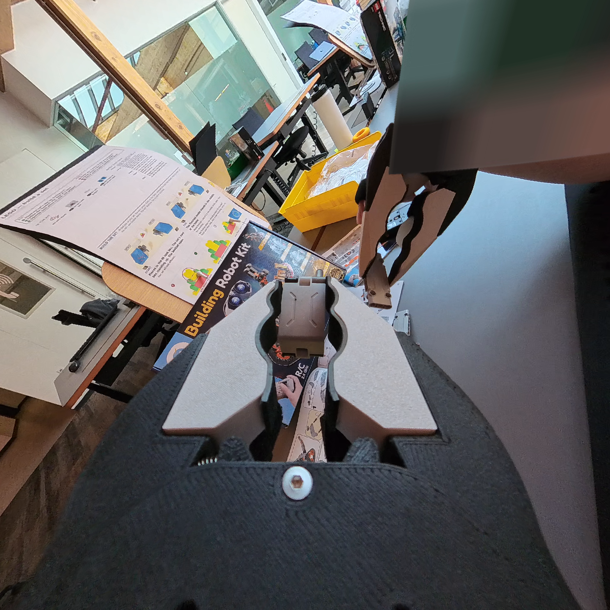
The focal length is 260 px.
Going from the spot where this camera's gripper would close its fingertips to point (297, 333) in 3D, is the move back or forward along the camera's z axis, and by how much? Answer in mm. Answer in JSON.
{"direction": "back", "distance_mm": 23}

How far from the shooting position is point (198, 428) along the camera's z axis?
0.06 meters

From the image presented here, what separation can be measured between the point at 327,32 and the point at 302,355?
152.0cm

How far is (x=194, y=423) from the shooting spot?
65 mm

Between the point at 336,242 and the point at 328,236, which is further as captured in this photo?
the point at 328,236

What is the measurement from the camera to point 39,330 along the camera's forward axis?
3.28 meters

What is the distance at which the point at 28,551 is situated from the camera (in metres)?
2.17

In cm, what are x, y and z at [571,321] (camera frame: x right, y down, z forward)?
(29.9, 1.8, 28.7)

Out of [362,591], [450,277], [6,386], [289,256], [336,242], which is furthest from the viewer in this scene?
[6,386]

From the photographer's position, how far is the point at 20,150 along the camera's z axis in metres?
3.21

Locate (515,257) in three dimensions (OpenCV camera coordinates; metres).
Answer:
(0.302, -0.068, 0.368)

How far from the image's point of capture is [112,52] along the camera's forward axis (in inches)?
92.52

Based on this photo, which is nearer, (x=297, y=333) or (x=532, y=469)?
(x=297, y=333)

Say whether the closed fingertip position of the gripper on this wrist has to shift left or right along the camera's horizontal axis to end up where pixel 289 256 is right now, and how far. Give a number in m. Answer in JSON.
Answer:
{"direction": "left", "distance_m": 0.030}

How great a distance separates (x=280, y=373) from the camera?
42.0 cm

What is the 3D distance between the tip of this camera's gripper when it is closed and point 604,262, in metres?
0.36

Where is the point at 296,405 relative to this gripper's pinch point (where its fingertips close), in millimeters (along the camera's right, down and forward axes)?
(-13, 189, 290)

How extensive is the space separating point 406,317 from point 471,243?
170 mm

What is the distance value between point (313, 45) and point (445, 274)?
18.302ft

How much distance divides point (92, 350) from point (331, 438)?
1809mm

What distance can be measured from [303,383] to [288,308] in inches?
12.45

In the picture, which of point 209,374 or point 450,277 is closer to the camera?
point 209,374

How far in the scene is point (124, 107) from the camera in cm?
356.3

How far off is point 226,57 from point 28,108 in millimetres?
3306

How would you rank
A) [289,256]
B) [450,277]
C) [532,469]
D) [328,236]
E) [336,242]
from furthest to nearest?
[328,236] → [336,242] → [289,256] → [450,277] → [532,469]

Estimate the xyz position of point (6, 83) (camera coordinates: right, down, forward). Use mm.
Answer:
(-3553, -2642, 3047)

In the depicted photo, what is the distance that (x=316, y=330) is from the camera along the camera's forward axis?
13.0 cm
